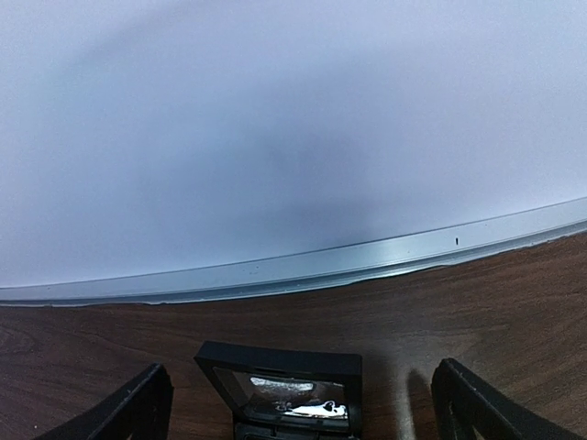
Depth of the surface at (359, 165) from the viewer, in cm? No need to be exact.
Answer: Close to 18 centimetres.
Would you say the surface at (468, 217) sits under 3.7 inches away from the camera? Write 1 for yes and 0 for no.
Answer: 0
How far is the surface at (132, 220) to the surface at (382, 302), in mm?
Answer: 191 millimetres
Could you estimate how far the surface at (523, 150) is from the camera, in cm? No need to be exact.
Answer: 16 centimetres or so.
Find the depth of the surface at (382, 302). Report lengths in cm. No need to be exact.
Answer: That's 18 centimetres.
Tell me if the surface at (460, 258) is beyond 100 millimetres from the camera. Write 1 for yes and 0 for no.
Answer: 1
